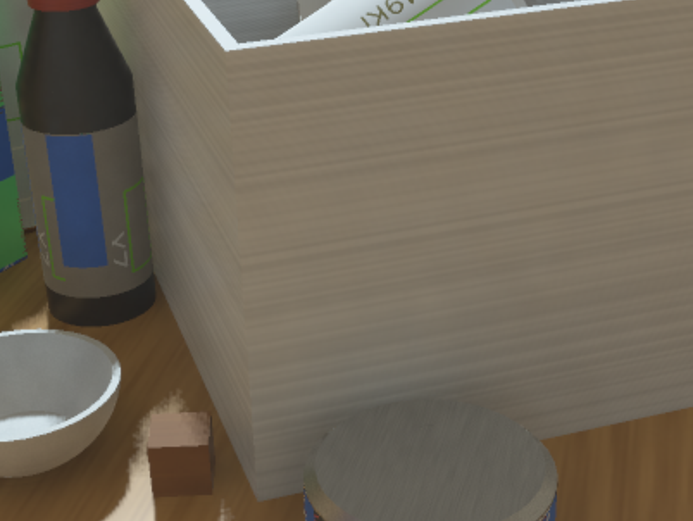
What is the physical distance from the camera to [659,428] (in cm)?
52.6

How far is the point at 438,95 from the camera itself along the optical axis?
1.454ft

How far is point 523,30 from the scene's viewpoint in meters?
0.44

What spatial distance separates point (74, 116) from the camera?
0.56 metres

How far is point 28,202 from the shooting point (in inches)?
27.08

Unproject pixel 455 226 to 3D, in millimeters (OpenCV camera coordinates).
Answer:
(38, -12, 467)

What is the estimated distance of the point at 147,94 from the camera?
0.58 meters

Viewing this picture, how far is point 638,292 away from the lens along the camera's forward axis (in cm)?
50.5

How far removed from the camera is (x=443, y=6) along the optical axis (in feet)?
1.86

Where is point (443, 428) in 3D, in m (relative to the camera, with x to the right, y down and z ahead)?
(0.034, 0.058, 0.467)

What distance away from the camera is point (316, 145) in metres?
0.44

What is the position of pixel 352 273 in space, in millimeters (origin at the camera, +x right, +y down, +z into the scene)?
(2, 4, 462)
